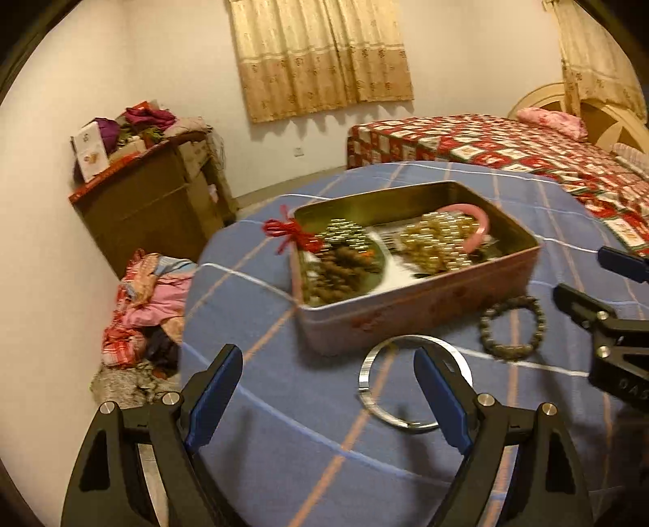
Prompt: From where this photo was taken, how far away is the spot at pixel (225, 476) in metres? Leave out the unit.
Response: 0.101

Prompt: How far back from the lens is the spot at pixel (453, 207) in metres? Leave out the unit.
Response: 0.233

Prompt: Find the depth of the spot at pixel (503, 213). In metres, please. Leave out the unit.
Response: 0.186

Prompt: How far from the camera would you say the spot at pixel (526, 342) is in metres? Leave out the unit.
Response: 0.136

Prompt: What depth would a depth sensor at the camera report for the spot at pixel (345, 193) in metres? Leave out the unit.
Response: 0.363

Prompt: I'd like to know which is nearer the camera: the spot at pixel (144, 292) or the spot at pixel (382, 407).
Response: spot at pixel (382, 407)

